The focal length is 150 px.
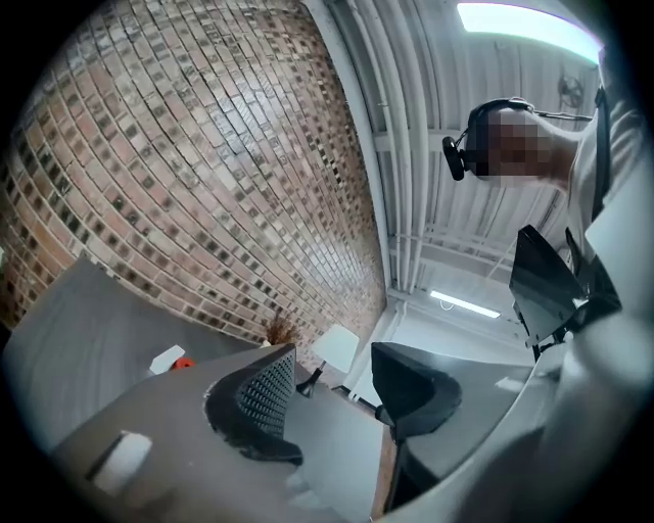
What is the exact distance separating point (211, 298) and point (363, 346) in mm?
3343

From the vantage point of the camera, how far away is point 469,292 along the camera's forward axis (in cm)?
234.8

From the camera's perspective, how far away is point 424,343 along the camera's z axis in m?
2.818

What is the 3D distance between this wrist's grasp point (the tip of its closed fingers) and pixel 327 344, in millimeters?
609

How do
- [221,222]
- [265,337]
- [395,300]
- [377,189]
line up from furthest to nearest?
[395,300], [377,189], [265,337], [221,222]

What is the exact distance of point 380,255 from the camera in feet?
7.360

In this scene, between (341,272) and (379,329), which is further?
(379,329)

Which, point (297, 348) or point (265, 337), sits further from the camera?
point (297, 348)

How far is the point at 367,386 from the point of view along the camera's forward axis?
2.665 meters

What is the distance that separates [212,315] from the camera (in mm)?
636

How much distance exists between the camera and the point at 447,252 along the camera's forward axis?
2059mm

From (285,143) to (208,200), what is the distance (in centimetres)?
48.3

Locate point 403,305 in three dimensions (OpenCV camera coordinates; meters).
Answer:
(1.500, 0.893, 3.010)

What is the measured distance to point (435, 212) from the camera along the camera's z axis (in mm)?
1774

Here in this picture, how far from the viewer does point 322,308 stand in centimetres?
140.2

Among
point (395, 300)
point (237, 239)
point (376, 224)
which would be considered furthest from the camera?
point (395, 300)

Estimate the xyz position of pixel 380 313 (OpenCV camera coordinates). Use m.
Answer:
(1.144, 1.159, 3.417)

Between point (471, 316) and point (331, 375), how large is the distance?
114.00 inches

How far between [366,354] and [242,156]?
3.899 m

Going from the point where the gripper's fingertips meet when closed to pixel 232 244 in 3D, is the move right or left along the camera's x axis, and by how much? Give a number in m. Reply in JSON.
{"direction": "left", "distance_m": 0.468}

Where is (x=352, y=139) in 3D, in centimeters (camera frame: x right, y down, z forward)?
(16.5, -99.8, 103.9)

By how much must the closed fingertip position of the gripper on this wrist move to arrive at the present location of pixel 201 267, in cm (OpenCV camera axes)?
(-57.2, -3.7, 44.7)

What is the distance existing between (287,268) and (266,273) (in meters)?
0.149

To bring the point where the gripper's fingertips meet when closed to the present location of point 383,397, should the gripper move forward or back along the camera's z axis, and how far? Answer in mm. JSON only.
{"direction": "back", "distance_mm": 22}

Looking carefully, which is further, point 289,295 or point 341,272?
point 341,272

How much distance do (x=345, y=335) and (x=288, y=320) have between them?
0.575 m

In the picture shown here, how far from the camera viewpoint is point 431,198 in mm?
1661
